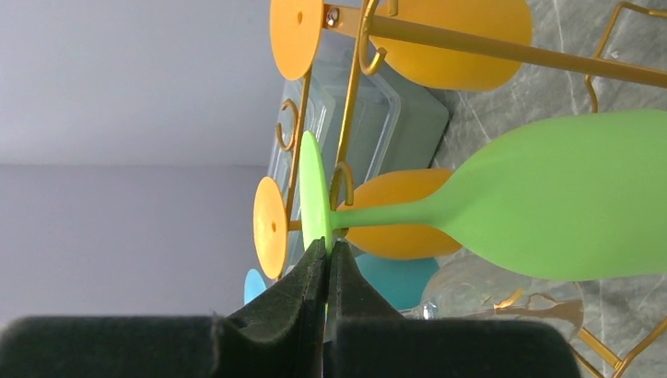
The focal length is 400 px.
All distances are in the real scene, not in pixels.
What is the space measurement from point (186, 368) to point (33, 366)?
12 millimetres

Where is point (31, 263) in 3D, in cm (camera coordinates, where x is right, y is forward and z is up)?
(-60.9, 81.7, -15.0)

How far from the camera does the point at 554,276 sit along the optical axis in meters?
0.166

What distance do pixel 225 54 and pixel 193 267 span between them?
1.608 ft

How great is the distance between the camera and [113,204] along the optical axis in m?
0.919

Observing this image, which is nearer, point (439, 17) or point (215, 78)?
point (439, 17)

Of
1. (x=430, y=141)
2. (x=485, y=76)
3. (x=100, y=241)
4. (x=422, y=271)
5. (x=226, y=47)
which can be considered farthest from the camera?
(x=100, y=241)

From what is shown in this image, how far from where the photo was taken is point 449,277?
0.239m

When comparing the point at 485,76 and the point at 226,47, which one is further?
the point at 226,47

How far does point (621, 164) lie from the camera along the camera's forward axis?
153 millimetres

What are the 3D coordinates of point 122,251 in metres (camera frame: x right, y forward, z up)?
(-0.463, 0.885, -0.137)

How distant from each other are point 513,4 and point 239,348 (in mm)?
309

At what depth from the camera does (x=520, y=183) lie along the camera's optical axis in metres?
0.157

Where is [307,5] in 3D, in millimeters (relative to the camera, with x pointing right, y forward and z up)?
(-15, 228, 103)

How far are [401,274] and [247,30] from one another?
482mm

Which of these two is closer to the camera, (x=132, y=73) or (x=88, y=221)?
(x=132, y=73)

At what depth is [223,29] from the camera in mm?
638

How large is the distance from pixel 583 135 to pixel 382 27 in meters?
0.109

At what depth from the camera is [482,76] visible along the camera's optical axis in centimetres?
29.1

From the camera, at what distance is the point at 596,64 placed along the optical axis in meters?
0.269

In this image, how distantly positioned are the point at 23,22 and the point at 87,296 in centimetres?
52.5

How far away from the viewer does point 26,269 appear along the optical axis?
80.9 centimetres

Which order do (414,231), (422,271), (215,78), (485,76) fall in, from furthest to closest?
(215,78), (422,271), (414,231), (485,76)
